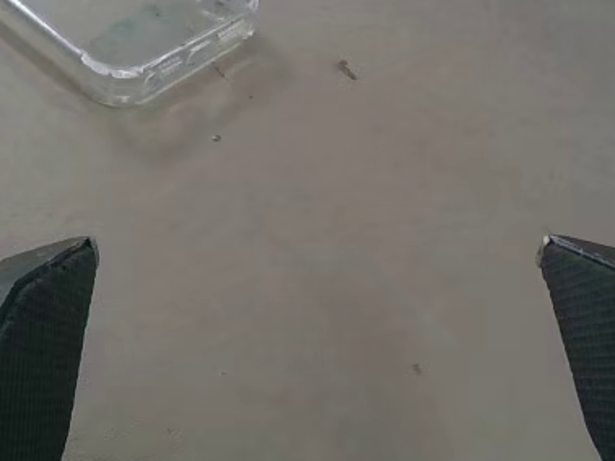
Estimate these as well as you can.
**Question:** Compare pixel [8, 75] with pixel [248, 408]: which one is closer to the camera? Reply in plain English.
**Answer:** Pixel [248, 408] is closer.

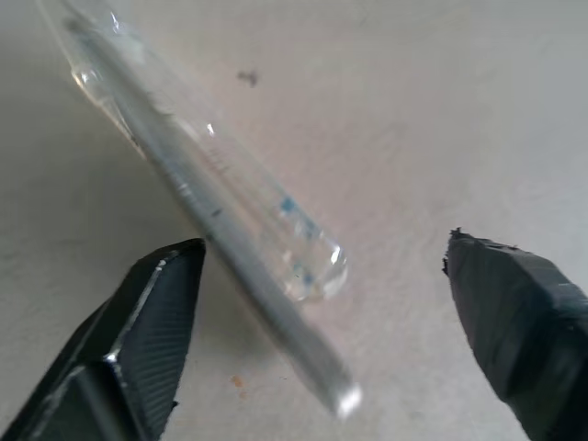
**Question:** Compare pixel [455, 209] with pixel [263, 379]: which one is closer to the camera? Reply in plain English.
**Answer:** Pixel [263, 379] is closer.

